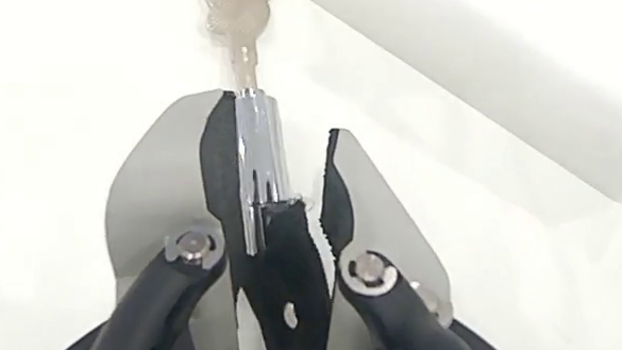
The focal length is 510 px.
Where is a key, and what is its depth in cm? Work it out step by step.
Location: (239, 10)
Edge pixels: (212, 32), (265, 26)
Apparent span = √((265 − 212)² + (32 − 26)²) = 53 px
True span ≈ 1.8 cm
Depth = focal length × true span / apparent span = 510 × 1.8 / 53 = 17.3 cm
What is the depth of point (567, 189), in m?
0.179
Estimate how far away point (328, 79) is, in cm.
17.7
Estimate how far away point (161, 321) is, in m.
0.079
